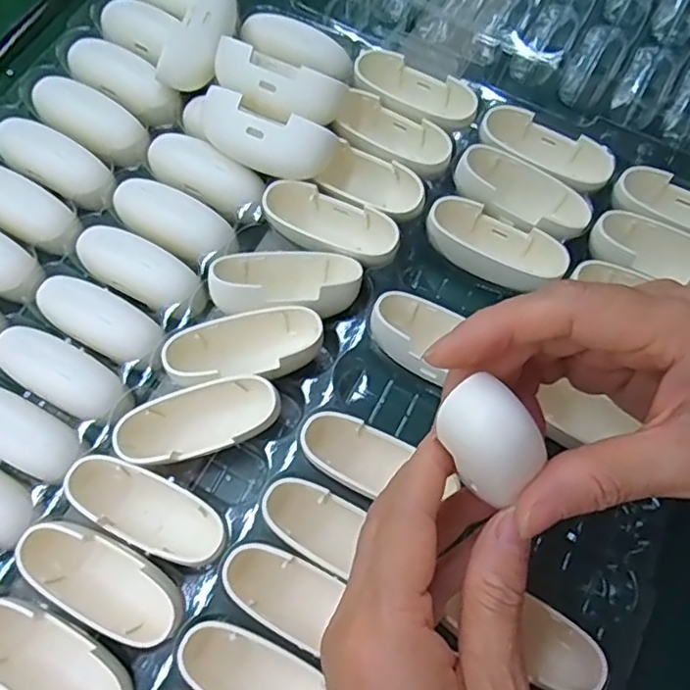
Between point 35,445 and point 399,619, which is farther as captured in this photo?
point 35,445

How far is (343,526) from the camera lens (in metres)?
0.271

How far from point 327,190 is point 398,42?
0.129m

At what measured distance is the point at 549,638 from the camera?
249 millimetres

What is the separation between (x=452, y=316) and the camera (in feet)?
0.926

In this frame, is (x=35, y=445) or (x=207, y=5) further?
(x=207, y=5)

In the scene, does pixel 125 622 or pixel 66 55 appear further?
pixel 66 55

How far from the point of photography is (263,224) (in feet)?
1.008

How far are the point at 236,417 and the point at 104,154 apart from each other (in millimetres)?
168

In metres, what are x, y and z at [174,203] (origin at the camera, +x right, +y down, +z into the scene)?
(-0.084, -0.070, 0.303)

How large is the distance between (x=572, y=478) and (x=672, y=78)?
291 mm

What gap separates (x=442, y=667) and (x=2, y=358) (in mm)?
230

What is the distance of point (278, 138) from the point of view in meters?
0.288

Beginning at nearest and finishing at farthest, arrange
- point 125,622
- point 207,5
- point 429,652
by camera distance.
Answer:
1. point 429,652
2. point 125,622
3. point 207,5

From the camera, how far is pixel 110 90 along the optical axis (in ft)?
1.103

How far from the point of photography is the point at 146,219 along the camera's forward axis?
0.304 m

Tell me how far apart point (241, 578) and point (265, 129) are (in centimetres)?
20.2

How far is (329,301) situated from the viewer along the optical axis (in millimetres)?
279

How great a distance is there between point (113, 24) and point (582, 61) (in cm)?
27.4

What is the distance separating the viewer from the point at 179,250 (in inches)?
12.16

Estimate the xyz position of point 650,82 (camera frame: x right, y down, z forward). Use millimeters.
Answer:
(177, -152, 355)

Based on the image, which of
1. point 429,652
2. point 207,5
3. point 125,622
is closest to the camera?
point 429,652

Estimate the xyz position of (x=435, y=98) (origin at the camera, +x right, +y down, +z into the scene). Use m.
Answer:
(0.050, -0.137, 0.341)
